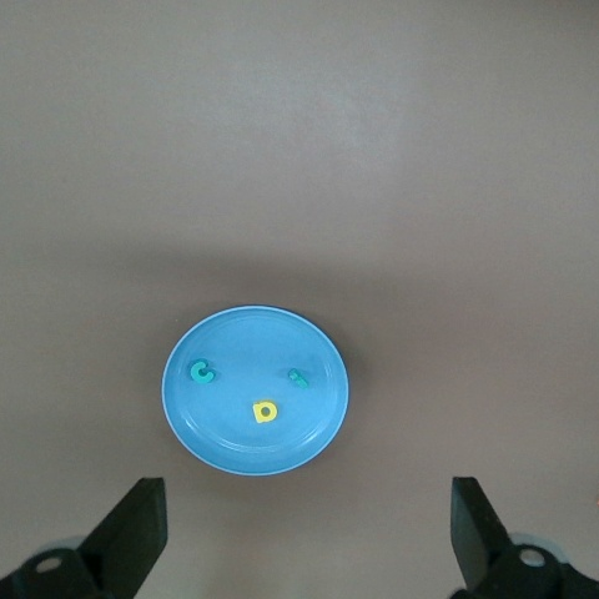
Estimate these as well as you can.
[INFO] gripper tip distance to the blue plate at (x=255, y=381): 15 in
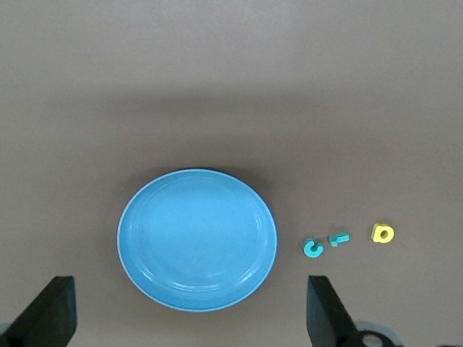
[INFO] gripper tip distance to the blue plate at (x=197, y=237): 14 in
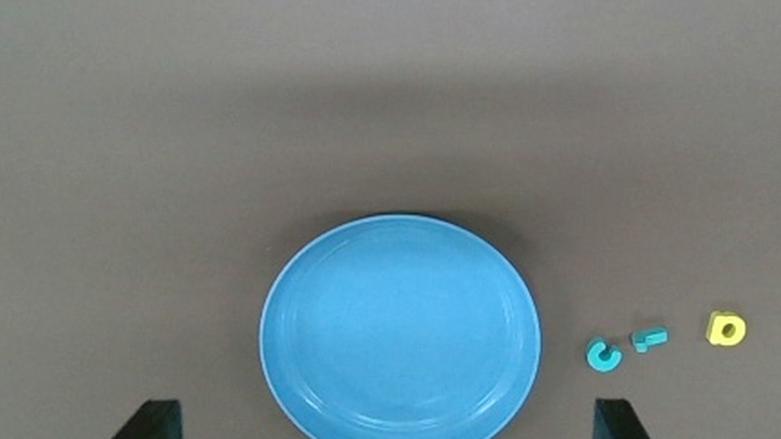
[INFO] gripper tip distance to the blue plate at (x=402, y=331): 14 in
